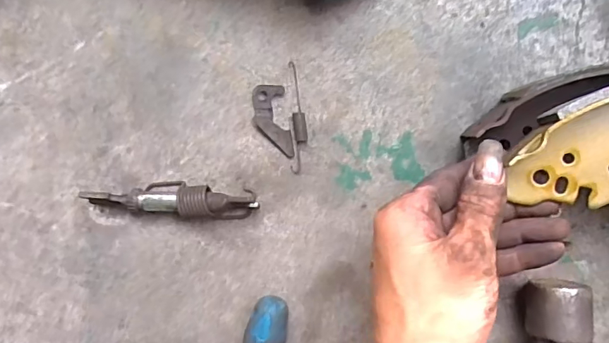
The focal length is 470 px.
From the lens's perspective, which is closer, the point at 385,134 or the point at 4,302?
the point at 385,134

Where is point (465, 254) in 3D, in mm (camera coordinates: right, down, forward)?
(77, 40, 226)

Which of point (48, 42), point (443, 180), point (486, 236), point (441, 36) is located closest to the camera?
point (486, 236)

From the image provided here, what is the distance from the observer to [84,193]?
34.0 cm

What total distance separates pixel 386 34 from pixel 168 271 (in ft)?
0.771

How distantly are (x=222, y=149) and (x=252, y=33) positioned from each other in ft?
0.277

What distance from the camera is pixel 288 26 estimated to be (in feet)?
1.079

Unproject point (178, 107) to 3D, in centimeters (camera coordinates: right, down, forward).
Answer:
(-9.2, -4.7, 34.4)

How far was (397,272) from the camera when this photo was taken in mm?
238

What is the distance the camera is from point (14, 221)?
1.215ft

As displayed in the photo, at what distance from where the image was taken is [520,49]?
312 millimetres

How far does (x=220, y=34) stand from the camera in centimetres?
33.6

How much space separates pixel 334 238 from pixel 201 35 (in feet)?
0.569

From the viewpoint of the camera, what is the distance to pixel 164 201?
0.335 m

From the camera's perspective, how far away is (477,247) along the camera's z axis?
0.752ft

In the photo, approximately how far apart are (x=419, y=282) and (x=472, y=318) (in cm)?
2.9

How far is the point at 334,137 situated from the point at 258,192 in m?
0.068

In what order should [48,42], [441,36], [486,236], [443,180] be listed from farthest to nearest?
[48,42], [441,36], [443,180], [486,236]

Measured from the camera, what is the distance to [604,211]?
1.036 ft

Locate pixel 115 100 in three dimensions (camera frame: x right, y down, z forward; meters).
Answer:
(-0.140, -0.053, 0.350)

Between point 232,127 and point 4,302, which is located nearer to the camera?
point 232,127

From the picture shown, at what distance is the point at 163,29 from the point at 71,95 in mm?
88
